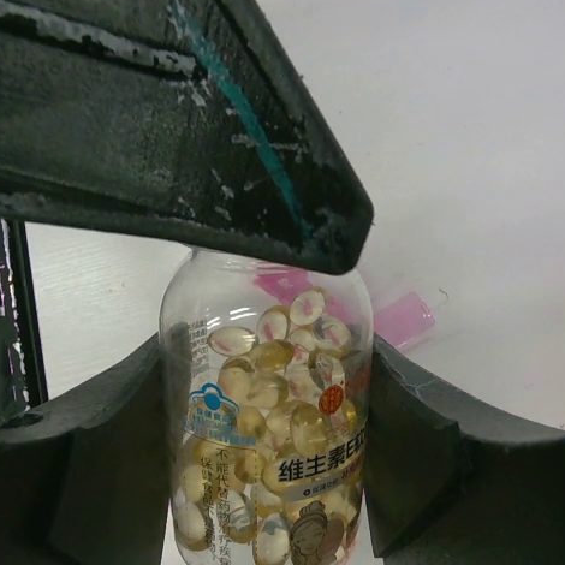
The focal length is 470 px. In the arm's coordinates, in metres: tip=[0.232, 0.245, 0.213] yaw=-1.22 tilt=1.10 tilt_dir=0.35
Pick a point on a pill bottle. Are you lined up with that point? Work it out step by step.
Pill bottle: pixel (267, 343)
Going straight down, the gripper lands at: (268, 330)
Offset right in the image ≈ 0.000 m
Offset up in the image ≈ -0.008 m
Image right, in the arm's axes = (cos(yaw), sin(yaw)) = (cos(-1.22), sin(-1.22)) = (0.344, -0.939)
Image up, in the arm's axes = (-sin(yaw), cos(yaw)) = (0.939, 0.344)
Move = offset right × image right + offset up × image up = 0.000 × (0.344, -0.939) + (-0.008) × (0.939, 0.344) = (-0.008, -0.003) m
Goal = tip + move = (0.232, 0.245) + (-0.008, -0.003) = (0.224, 0.242) m
Length of the move = √((-0.008)² + (-0.003)²) = 0.009 m
Lined up (within 0.02 m)? 0.009 < 0.02, so yes
